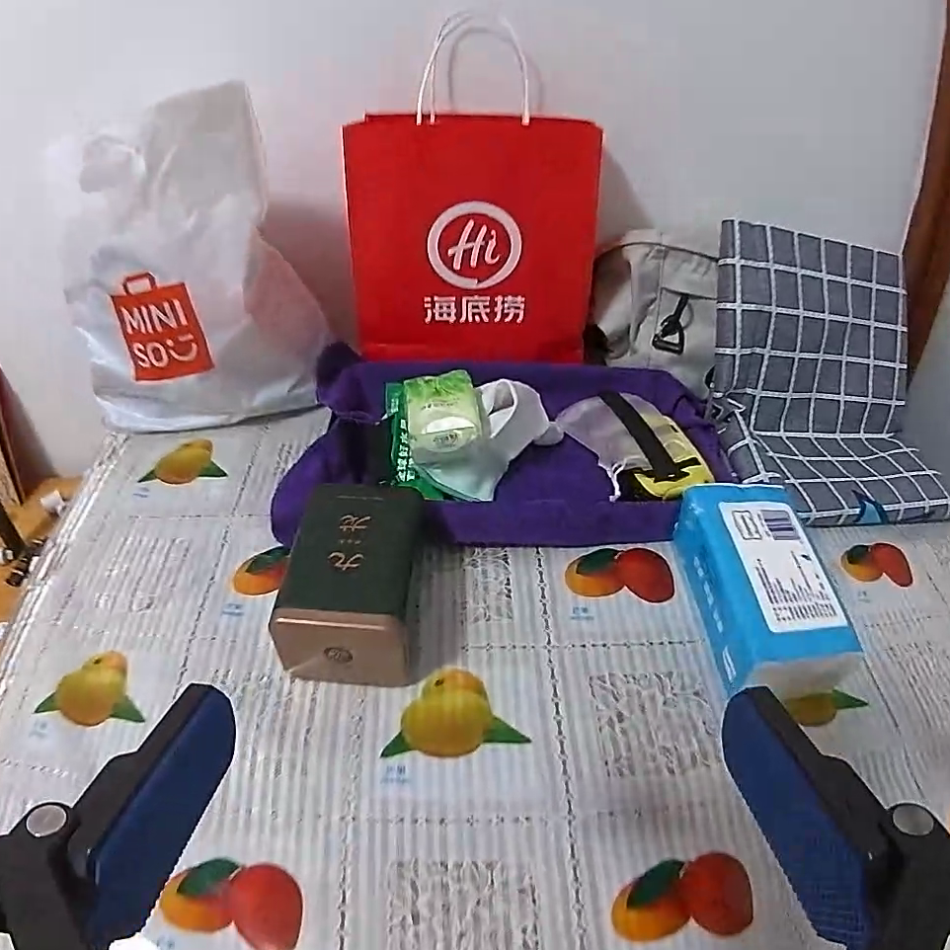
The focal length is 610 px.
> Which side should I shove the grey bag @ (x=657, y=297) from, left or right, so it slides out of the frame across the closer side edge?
left
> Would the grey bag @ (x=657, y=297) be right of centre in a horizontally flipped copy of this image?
no
